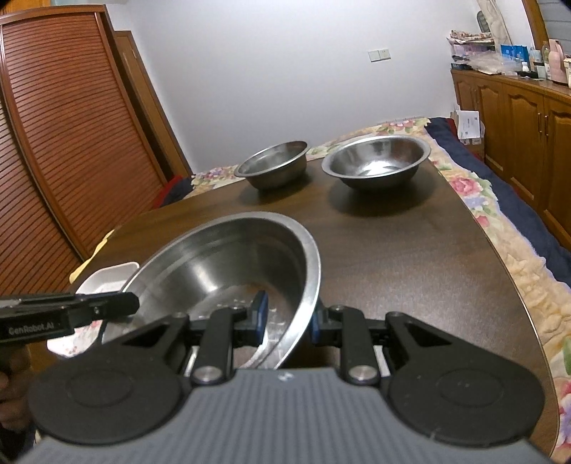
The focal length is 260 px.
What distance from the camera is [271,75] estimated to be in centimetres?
180.9

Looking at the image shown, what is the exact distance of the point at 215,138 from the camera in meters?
2.211

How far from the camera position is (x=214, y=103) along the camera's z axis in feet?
6.583

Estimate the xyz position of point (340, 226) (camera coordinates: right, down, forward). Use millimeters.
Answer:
(52, -7, 257)

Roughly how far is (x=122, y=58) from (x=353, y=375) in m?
1.682

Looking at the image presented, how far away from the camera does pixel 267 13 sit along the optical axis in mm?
1487

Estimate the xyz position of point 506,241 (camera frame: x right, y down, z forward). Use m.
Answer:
(0.488, 0.017, 0.436)

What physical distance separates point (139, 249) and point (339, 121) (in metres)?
1.937

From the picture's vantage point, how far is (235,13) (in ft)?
4.918

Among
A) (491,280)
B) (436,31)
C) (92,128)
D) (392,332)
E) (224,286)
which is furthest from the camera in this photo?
(436,31)

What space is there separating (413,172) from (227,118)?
2.159m

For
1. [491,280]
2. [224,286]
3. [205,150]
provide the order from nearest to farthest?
[491,280] < [224,286] < [205,150]

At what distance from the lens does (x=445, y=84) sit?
61.94 inches

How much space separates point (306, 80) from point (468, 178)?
157.4 centimetres

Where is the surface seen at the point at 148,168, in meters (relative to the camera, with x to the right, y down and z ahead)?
(-0.764, -0.357, 1.269)

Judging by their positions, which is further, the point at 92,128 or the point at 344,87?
the point at 344,87

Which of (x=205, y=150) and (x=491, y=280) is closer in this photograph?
(x=491, y=280)

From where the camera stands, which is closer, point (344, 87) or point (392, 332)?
point (392, 332)

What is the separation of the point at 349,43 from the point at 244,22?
82.9 centimetres

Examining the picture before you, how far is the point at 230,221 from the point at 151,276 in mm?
79

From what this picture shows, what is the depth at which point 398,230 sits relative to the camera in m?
0.222

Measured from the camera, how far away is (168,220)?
1.478ft

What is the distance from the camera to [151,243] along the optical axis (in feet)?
1.298
